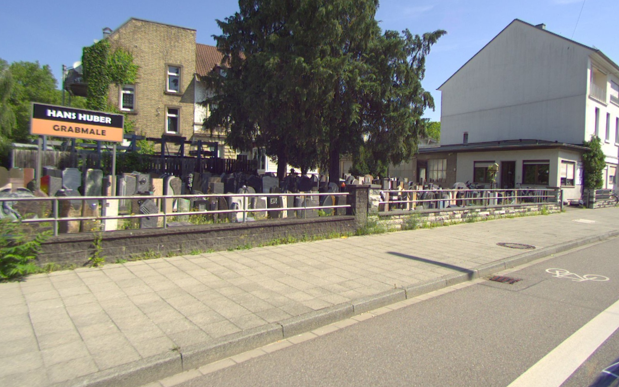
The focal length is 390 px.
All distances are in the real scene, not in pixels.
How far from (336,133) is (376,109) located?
5.52 ft

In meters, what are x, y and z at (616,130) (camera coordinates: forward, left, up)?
(30.70, -24.37, 4.86)

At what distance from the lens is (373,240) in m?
8.36

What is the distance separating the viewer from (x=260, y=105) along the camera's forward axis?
15087mm

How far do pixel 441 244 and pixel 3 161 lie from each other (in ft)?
53.8

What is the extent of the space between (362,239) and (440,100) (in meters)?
32.0

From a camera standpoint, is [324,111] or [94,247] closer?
[94,247]

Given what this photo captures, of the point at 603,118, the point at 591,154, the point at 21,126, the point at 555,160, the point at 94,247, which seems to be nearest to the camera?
the point at 94,247

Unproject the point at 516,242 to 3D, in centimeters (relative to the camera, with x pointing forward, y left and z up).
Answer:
(880, -466, -106)

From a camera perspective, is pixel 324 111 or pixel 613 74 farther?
pixel 613 74

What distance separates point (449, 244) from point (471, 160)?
69.6 feet

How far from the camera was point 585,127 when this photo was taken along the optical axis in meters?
25.7

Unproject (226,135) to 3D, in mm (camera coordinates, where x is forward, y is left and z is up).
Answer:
(16430, 3576, 2377)

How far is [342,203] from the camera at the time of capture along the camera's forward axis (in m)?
8.62

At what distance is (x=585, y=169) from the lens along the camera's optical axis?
25.5 meters

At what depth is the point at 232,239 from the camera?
22.4 feet

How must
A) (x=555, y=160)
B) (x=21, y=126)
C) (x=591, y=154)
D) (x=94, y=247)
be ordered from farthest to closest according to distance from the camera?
(x=591, y=154)
(x=555, y=160)
(x=21, y=126)
(x=94, y=247)

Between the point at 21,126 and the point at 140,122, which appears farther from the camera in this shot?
the point at 140,122

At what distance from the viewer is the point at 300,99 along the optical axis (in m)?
12.9

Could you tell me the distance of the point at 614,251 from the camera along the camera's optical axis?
8692mm

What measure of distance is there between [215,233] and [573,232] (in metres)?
10.2

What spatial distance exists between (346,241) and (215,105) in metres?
11.7

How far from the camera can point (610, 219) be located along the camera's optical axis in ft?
51.7
